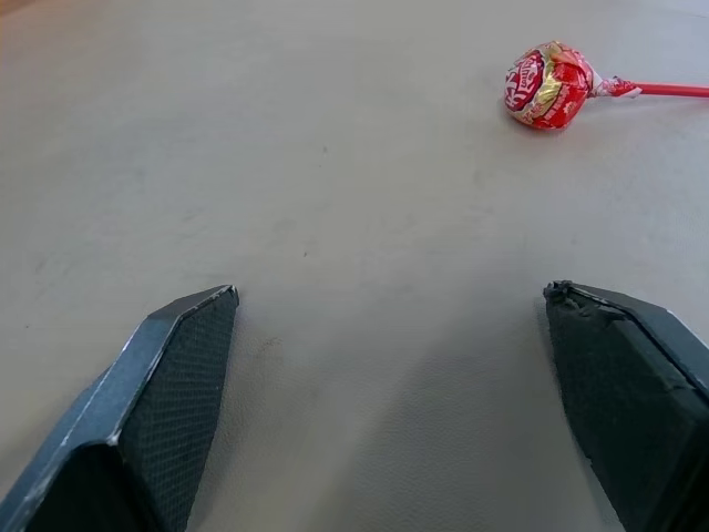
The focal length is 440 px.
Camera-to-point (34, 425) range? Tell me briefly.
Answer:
Depth: 3.5 inches.
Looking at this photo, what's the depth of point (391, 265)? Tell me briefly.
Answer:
It's about 4.4 inches away.
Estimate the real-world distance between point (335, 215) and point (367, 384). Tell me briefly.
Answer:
Close to 2.0 inches.
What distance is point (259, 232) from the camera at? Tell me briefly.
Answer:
Depth: 4.7 inches.
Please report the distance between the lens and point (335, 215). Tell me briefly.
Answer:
The camera is 4.8 inches from point (335, 215).
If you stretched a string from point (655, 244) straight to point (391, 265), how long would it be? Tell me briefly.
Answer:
Looks like 2.9 inches.
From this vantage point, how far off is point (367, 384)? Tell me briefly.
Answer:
3.7 inches, roughly.
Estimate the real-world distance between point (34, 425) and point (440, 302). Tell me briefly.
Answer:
Close to 3.6 inches.
